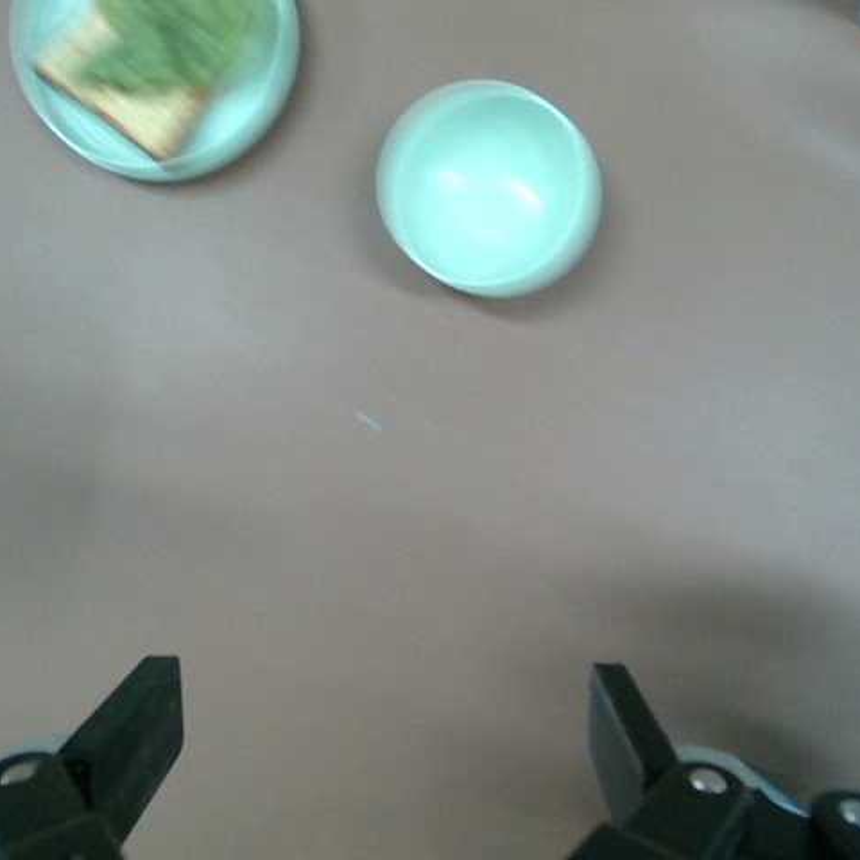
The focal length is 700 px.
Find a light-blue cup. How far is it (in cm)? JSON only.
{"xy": [490, 192], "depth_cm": 48.7}
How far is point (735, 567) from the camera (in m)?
0.49
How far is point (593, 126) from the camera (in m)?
0.49
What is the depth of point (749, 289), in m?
0.49
